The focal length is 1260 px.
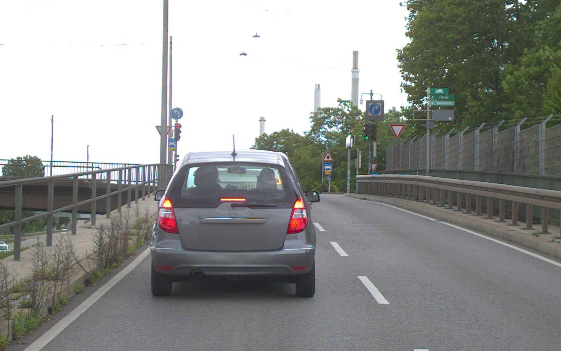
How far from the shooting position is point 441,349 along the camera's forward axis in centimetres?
1035

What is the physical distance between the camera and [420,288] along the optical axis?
1515 centimetres

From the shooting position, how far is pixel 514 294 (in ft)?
47.7

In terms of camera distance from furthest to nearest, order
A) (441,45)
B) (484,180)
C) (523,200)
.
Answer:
1. (441,45)
2. (484,180)
3. (523,200)

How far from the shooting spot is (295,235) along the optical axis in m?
13.0

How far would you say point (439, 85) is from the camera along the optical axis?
4835cm

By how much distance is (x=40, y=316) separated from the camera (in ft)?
35.9

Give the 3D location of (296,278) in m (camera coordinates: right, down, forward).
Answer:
(0.16, 1.05, 12.98)

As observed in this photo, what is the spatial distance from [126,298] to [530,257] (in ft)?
27.4

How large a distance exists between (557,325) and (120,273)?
6270 mm

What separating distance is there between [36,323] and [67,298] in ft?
5.32

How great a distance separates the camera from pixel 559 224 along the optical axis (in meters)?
22.8

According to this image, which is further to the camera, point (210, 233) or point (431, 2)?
point (431, 2)

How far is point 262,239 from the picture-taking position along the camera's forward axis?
13.1m

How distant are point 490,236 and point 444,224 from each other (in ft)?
14.7

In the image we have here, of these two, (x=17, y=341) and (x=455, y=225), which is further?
(x=455, y=225)

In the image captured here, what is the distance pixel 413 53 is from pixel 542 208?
88.8 feet

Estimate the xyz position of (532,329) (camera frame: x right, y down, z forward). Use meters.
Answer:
(2.32, 1.41, 11.62)

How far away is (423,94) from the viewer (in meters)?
50.5

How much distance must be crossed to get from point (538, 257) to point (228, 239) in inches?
321

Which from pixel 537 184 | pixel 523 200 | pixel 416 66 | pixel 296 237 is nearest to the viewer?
pixel 296 237

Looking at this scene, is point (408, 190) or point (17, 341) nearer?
point (17, 341)

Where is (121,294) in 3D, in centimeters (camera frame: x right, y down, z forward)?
(-176, 130, 1392)
